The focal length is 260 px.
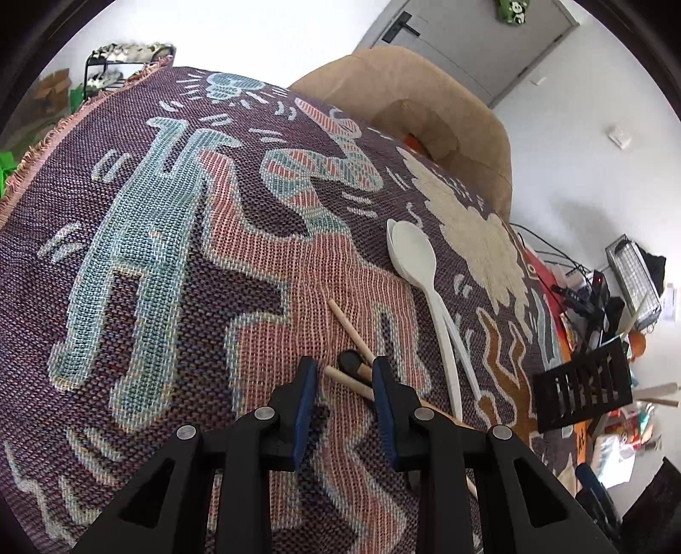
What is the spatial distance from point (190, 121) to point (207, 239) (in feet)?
0.469

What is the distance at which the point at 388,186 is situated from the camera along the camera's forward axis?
0.255 m

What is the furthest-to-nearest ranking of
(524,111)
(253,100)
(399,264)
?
(524,111), (253,100), (399,264)

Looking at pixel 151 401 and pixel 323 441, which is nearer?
pixel 151 401

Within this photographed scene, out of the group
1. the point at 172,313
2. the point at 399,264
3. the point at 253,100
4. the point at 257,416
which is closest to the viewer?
the point at 257,416

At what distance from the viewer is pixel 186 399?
9.2 centimetres

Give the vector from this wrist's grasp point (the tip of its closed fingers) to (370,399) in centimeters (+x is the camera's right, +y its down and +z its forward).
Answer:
(1.5, 2.1, 0.4)

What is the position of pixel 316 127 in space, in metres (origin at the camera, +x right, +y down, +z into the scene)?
(-0.029, -0.190, 0.250)

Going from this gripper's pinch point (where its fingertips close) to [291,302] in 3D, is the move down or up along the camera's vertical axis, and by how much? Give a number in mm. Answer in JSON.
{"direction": "up", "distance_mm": 31}

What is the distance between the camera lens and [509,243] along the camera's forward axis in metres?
0.392

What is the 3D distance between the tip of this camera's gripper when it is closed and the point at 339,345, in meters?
0.014

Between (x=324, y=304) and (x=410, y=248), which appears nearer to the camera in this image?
(x=324, y=304)

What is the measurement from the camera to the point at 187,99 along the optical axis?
0.576ft

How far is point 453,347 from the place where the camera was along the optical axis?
182mm

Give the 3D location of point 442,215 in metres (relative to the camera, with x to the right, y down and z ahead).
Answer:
(0.119, -0.096, 0.286)

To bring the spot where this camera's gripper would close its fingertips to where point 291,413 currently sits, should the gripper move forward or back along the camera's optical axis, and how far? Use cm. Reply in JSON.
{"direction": "back", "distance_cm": 4.9}

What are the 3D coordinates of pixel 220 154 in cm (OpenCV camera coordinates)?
(-9.3, -10.8, 16.3)

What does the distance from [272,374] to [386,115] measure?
556 mm

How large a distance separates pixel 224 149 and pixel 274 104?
130 mm

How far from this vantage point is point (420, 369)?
16.2 centimetres

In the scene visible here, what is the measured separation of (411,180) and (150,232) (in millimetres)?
284

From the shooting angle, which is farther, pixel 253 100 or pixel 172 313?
pixel 253 100

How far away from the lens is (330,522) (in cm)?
9.1

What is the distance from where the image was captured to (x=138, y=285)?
100mm

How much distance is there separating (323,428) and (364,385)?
0.032 m

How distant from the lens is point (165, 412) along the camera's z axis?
0.276 feet

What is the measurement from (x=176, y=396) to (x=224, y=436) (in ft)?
0.126
